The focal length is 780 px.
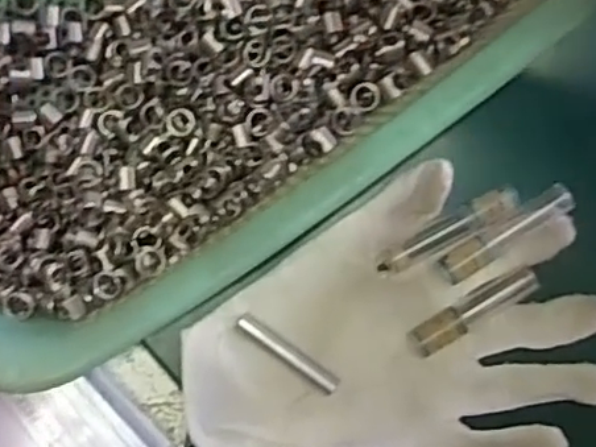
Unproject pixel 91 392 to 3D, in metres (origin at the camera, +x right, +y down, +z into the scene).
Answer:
(-0.083, 0.068, 0.307)

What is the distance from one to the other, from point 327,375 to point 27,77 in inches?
6.64

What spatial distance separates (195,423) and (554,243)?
169 millimetres

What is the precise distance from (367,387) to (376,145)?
0.115 meters

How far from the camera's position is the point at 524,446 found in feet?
1.028

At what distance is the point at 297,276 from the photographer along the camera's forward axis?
325 millimetres

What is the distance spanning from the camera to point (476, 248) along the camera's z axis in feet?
1.044

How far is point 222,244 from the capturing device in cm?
26.0

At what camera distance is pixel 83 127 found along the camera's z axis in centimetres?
31.1

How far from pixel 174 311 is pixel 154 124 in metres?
0.089

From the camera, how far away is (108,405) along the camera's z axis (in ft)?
1.010

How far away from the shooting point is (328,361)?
32.4cm

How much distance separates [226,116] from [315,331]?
3.78 inches

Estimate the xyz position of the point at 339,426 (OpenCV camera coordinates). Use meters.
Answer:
(0.018, 0.086, 0.321)

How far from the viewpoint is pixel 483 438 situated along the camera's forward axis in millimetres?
317

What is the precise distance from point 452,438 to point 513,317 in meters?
0.057

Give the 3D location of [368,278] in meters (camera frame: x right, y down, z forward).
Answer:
(0.030, 0.024, 0.324)

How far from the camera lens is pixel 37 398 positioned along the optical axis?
304mm
